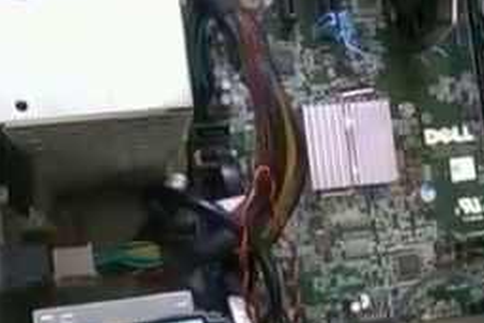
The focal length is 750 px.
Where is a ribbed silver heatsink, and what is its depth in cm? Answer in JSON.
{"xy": [350, 141], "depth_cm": 36.5}
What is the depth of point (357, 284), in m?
0.369
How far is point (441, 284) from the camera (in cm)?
38.0
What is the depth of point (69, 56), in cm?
20.2
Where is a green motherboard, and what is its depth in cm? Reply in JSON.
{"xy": [452, 160], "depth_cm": 38.3}
